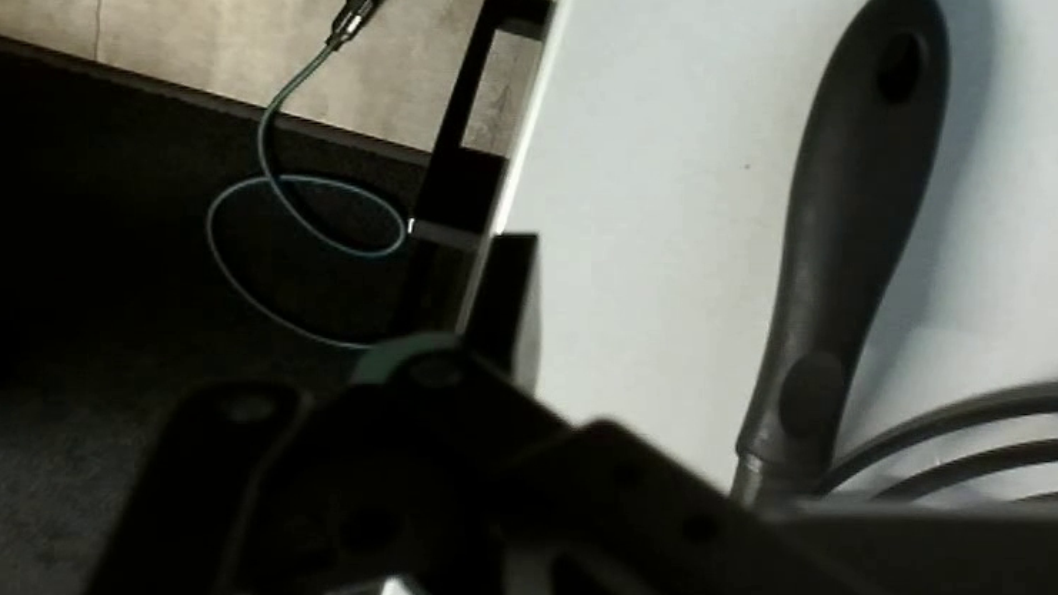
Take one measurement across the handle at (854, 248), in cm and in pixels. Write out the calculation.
True size: about 2.6 cm
Endpoints: (785, 231), (899, 260)
Size in the image = sqrt((899 - 785)^2 + (260 - 231)^2) = 118 px
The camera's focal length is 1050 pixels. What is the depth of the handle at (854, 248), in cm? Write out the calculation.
Depth = focal length * true size / size in the image = 1050 * 2.6 / 118 = 23.1 cm
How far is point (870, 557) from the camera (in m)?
0.088
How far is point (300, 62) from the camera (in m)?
1.189
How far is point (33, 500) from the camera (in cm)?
157.0
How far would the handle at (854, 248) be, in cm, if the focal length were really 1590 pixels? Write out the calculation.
Depth = focal length * true size / size in the image = 1590 * 2.6 / 118 = 35.0 cm
